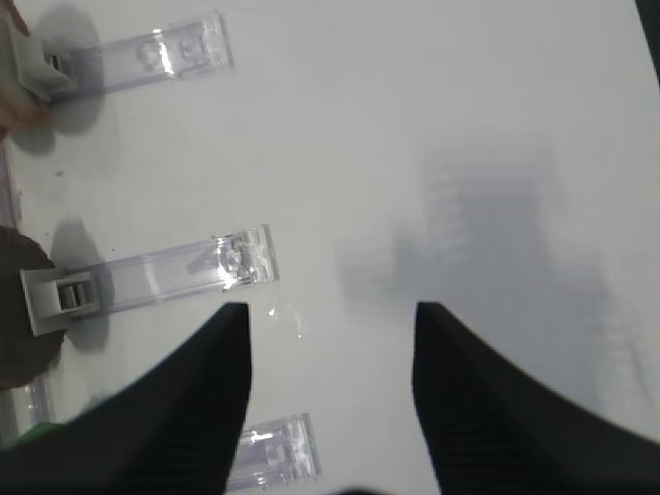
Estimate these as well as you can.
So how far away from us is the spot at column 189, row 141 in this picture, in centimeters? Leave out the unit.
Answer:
33.8
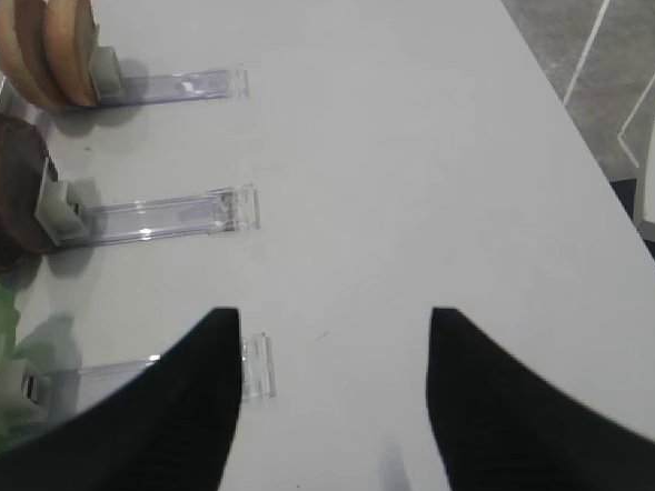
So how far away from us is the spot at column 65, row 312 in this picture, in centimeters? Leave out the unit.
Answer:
36.0
